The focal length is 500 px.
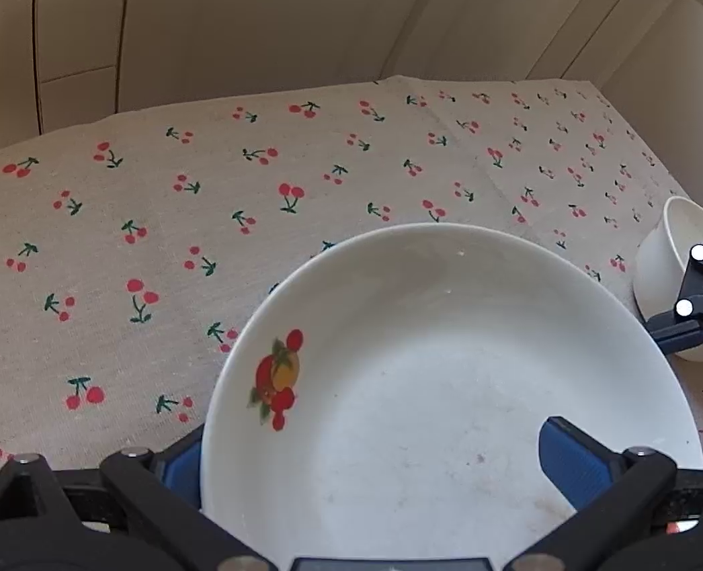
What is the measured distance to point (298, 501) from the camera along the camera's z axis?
13.8cm

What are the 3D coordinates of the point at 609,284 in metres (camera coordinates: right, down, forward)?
(0.155, -0.002, 0.275)

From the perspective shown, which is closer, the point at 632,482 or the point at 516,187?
the point at 632,482

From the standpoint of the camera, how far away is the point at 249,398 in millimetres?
134

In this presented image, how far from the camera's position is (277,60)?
0.55 meters

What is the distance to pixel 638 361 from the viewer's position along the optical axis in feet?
0.57

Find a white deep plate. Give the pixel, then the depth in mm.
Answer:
(451,390), 175 mm

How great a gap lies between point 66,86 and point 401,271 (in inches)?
16.41

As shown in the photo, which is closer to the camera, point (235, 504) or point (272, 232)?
point (235, 504)

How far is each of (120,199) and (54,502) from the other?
0.15 m

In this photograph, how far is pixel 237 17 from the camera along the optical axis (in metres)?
0.46

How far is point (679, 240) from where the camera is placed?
0.28 meters

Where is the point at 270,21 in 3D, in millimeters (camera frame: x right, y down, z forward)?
(-92, -285, 485)

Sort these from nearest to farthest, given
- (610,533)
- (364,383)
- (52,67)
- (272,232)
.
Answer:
(610,533) < (364,383) < (272,232) < (52,67)

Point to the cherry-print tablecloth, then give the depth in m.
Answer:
(182,229), 0.196 m

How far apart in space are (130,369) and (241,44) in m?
0.44

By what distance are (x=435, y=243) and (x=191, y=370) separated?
97 mm

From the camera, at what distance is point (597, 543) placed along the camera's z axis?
59mm

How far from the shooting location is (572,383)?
0.604 feet
